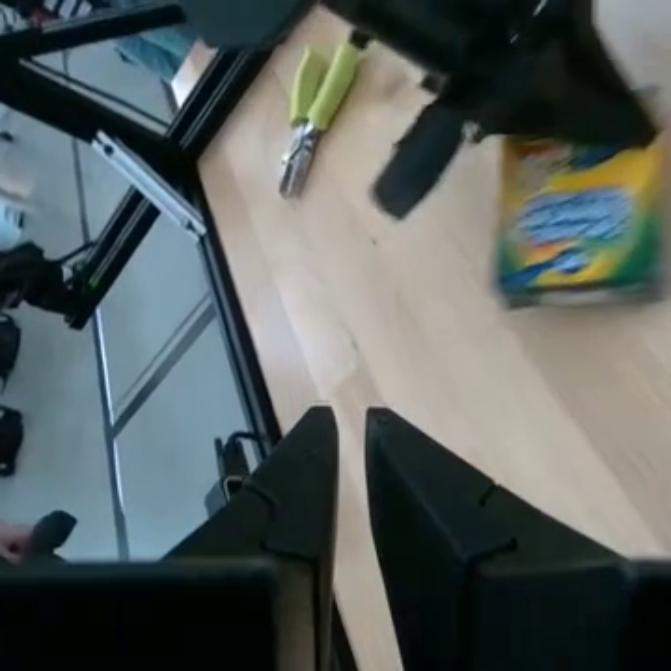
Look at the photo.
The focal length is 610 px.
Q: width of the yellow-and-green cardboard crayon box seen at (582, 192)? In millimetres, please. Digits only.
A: 74
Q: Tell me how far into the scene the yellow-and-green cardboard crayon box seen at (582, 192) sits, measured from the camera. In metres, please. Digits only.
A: 0.292
